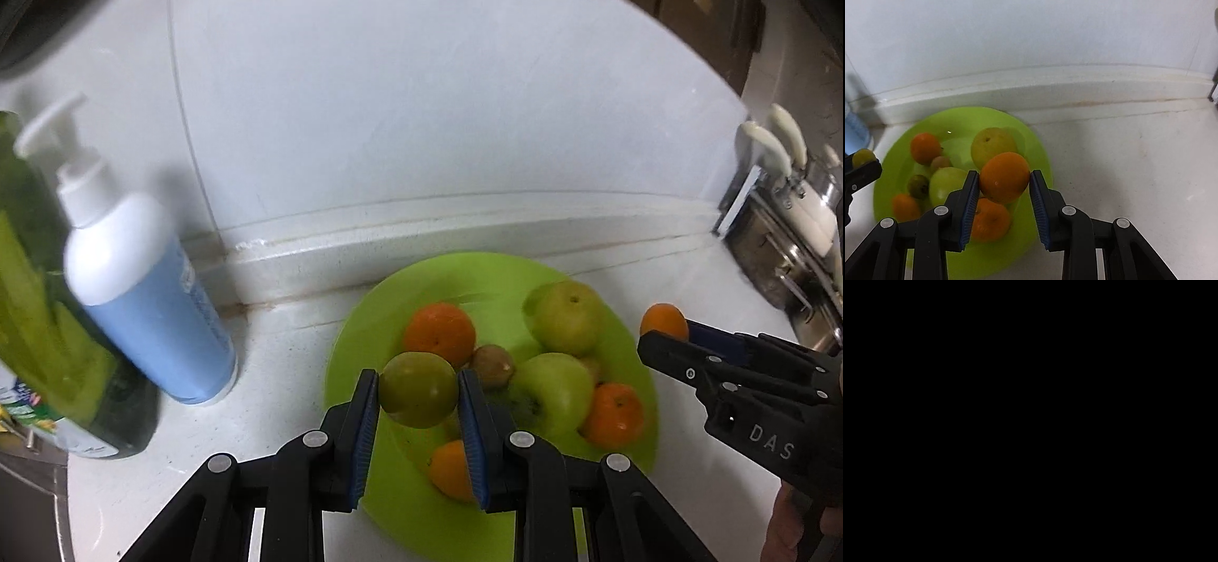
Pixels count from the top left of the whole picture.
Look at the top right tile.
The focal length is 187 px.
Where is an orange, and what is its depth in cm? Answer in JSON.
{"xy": [1004, 178], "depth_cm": 10.8}
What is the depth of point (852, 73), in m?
0.222
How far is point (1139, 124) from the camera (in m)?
0.226
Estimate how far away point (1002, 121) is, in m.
0.240
